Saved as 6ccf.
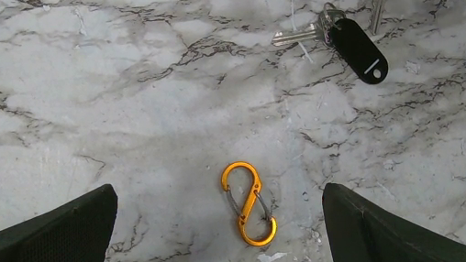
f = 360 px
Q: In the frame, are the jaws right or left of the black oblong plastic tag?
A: left
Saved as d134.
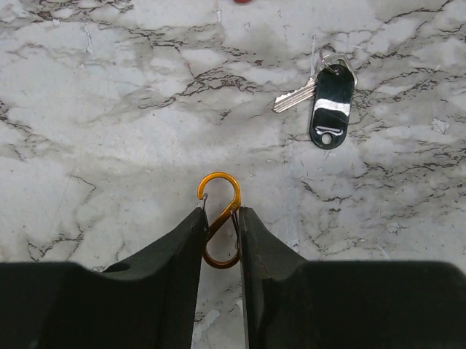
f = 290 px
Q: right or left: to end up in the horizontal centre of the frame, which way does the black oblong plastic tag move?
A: left
